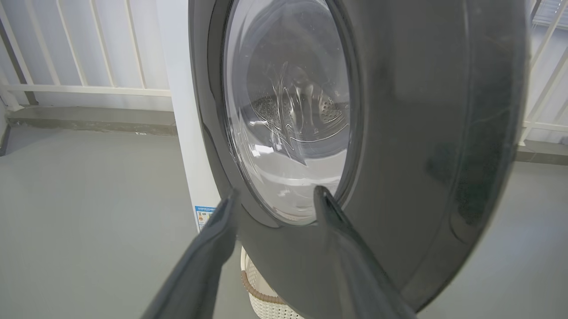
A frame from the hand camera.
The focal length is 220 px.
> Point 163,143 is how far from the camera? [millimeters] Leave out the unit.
1171
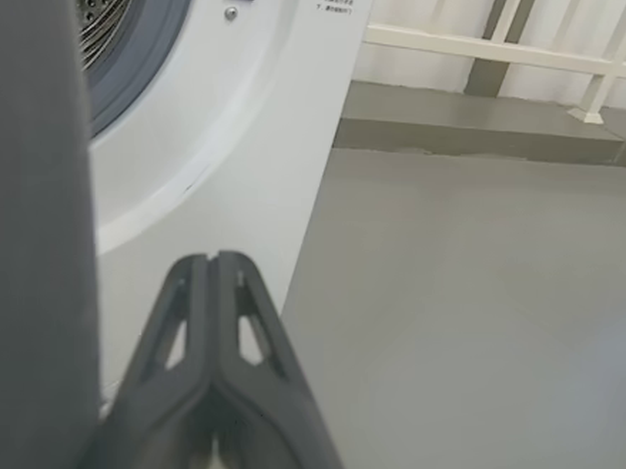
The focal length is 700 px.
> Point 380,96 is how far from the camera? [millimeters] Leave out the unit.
1625
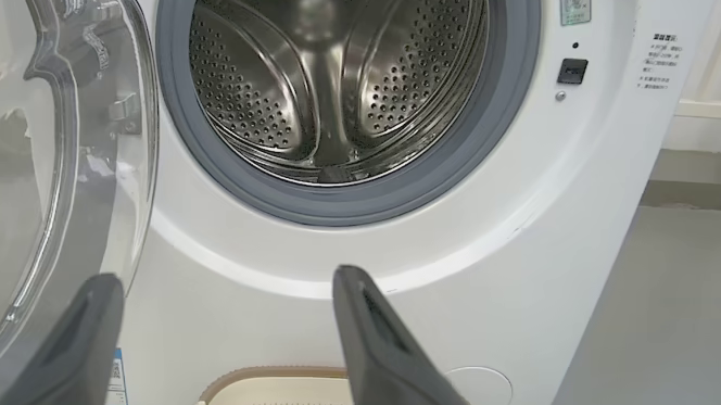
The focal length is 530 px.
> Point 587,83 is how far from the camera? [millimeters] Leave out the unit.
512
